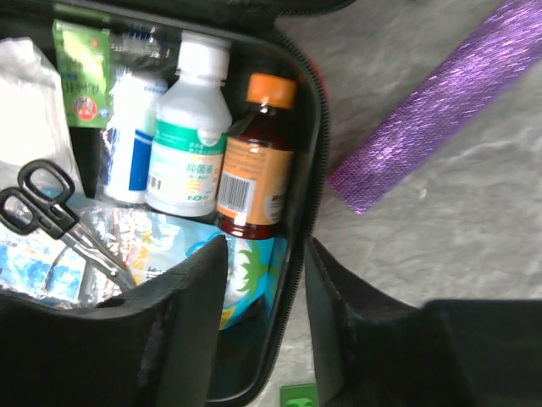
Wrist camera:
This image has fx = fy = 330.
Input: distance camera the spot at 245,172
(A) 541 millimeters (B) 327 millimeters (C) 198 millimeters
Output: C
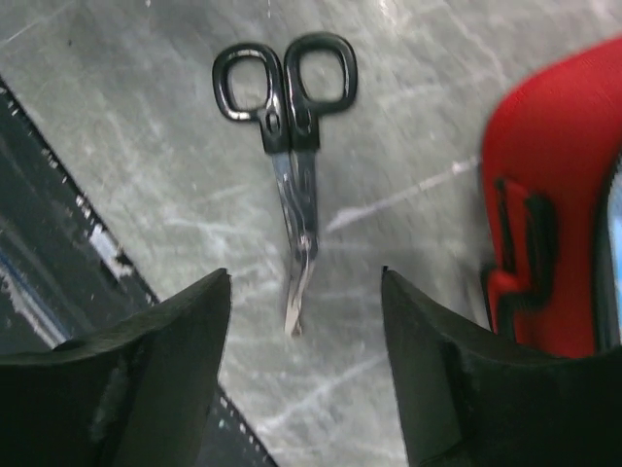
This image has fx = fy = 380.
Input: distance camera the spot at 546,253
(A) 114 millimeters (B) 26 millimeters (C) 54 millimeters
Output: A
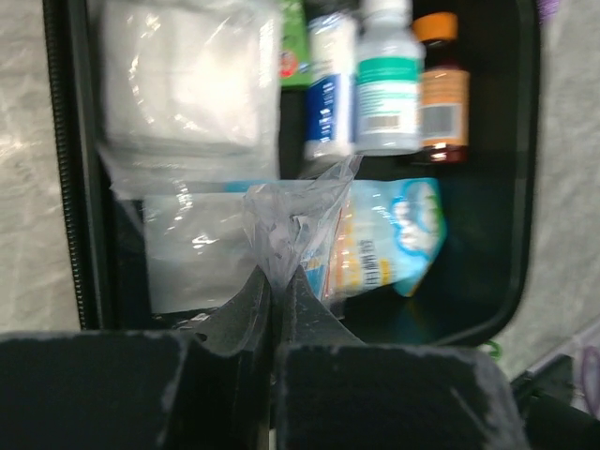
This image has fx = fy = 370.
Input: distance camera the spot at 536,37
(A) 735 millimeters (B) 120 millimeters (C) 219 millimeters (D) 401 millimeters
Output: C
